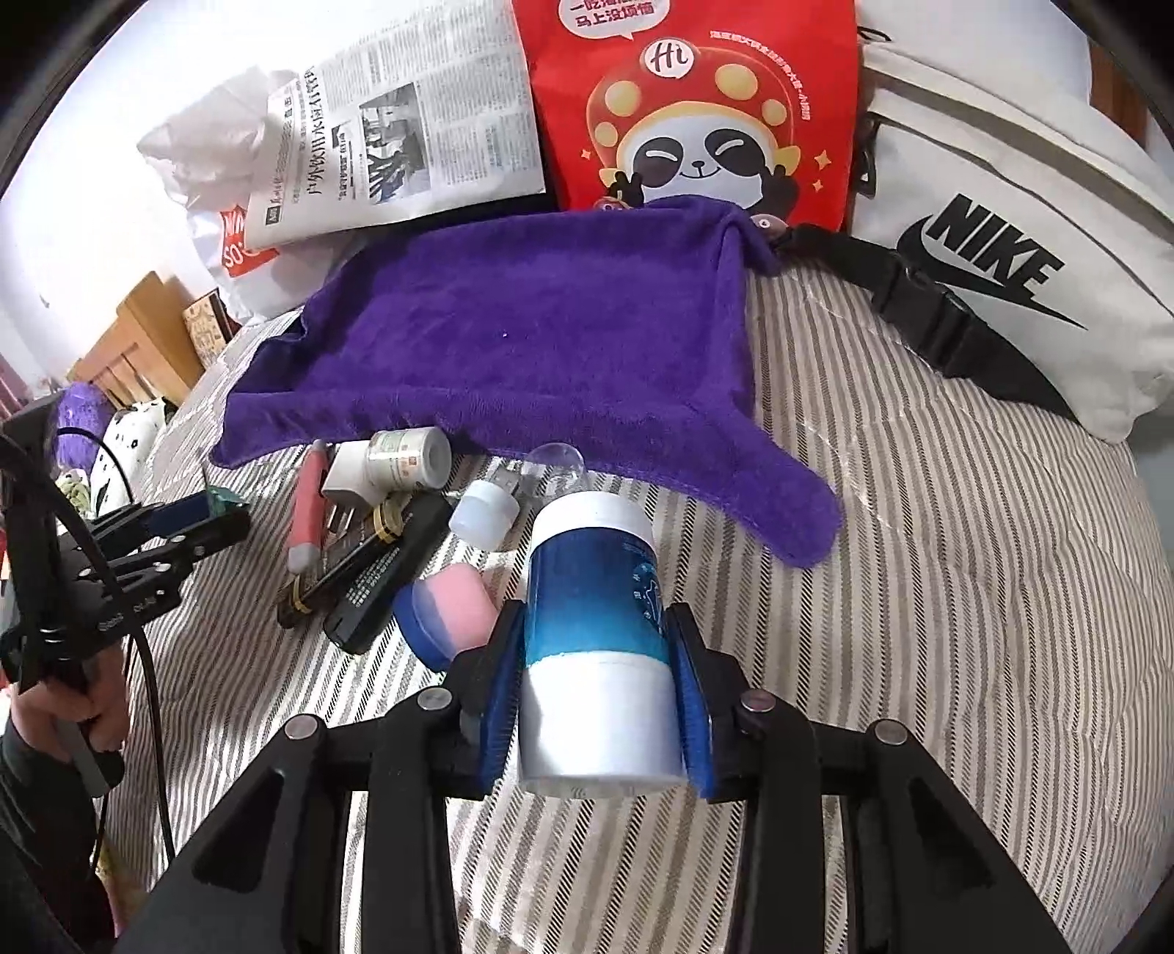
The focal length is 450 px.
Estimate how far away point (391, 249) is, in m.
0.34
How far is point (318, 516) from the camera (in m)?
0.20
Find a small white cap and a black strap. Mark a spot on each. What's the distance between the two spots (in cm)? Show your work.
Small white cap: at (486, 511), depth: about 17.2 cm
Black strap: at (935, 323), depth: about 19.2 cm
Gap in the image plane: about 26.0 cm
Depth gap = 19.2 - 17.2 = 2.0 cm
Distance = sqrt(gap in the image plane^2 + depth gap^2) = sqrt(26.0^2 + 2.0^2) = 26.1 cm
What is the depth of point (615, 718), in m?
0.08
